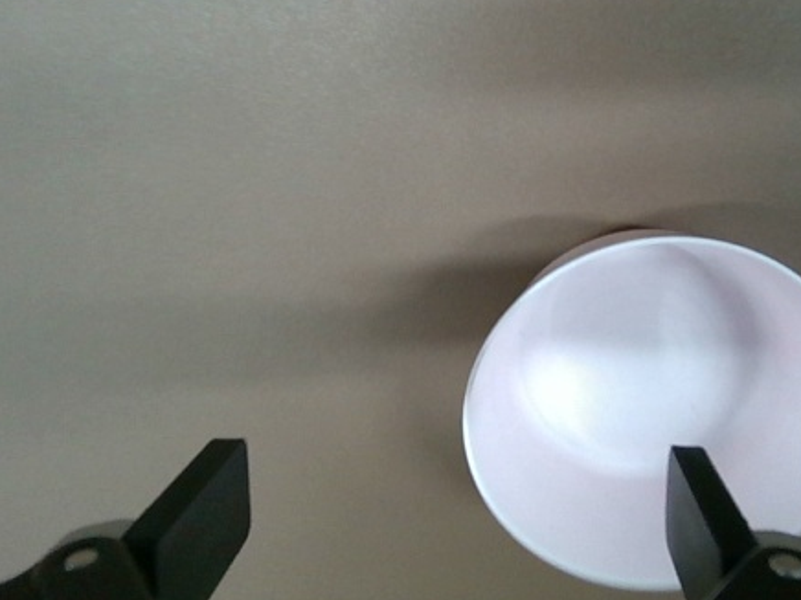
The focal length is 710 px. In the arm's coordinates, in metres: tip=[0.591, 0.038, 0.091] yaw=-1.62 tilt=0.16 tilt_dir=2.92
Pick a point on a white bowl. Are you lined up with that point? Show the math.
White bowl: pixel (658, 338)
Going straight down, the gripper lands at: (474, 379)
Gap right in the picture ≈ 0.061 m
Gap up in the picture ≈ 0.000 m
Picture right, in the arm's axes = (cos(yaw), sin(yaw)) = (cos(-1.62), sin(-1.62)) = (-0.049, -0.999)
Picture up, in the arm's axes = (-sin(yaw), cos(yaw)) = (0.999, -0.049)
Move = gap right × picture right + gap up × picture up = 0.061 × (-0.049, -0.999) + 0.000 × (0.999, -0.049) = (-0.003, -0.061) m
New position = tip + move = (0.591, 0.038) + (-0.003, -0.061) = (0.588, -0.023) m
Distance to move = √((-0.003)² + (-0.061)²) = 0.061 m
Lined up (within 0.02 m)? 0.061 ≥ 0.02, so no
